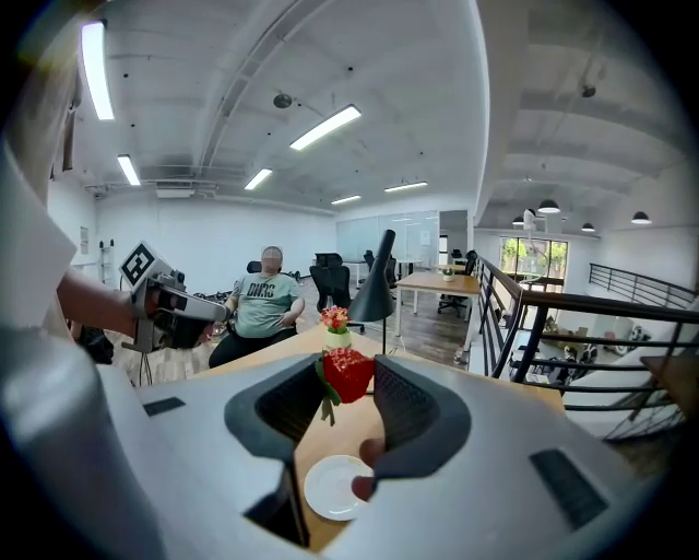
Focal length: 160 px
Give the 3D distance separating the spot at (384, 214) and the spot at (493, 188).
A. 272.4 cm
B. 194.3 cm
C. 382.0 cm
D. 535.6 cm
C
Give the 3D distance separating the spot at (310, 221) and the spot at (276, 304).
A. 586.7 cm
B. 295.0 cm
A
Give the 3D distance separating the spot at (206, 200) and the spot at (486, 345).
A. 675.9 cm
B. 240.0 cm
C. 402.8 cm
A
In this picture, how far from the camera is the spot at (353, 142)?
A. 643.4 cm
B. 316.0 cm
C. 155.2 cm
B
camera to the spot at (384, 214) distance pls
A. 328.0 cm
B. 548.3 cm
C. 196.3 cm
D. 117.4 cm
B
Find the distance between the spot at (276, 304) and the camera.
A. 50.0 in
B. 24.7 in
A
